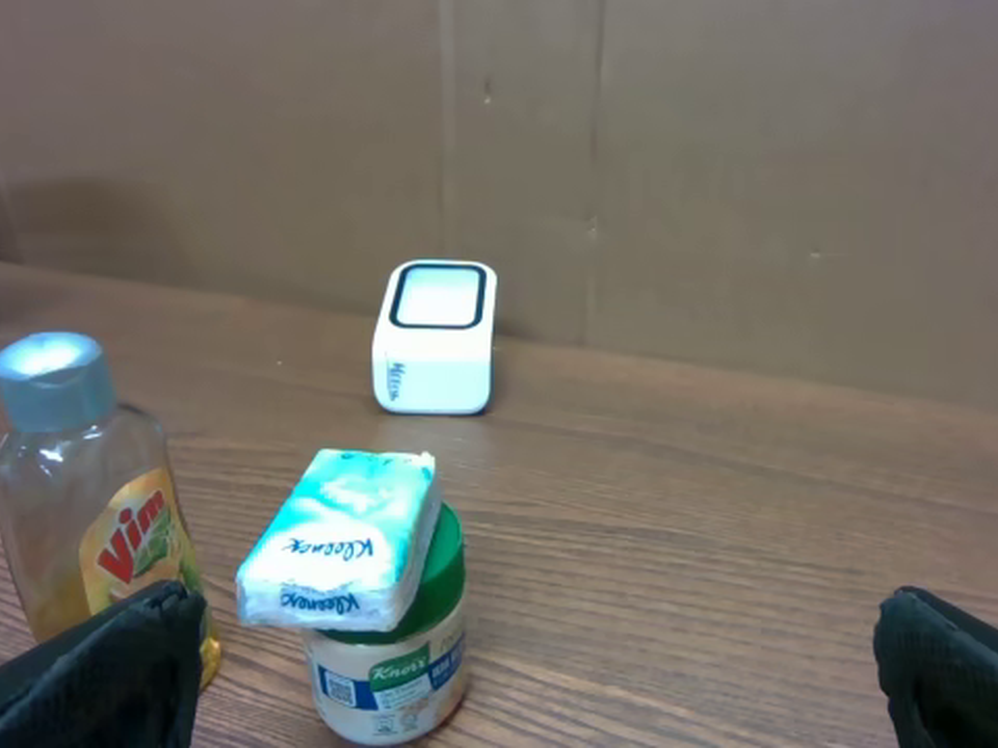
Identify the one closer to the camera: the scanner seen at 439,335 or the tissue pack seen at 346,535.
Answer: the tissue pack
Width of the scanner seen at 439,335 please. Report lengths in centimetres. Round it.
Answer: 9 cm
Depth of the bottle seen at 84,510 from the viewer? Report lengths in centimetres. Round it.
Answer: 24 cm
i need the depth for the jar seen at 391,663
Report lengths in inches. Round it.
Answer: 10 in
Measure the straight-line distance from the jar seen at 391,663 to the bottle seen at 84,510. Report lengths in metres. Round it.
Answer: 0.12 m
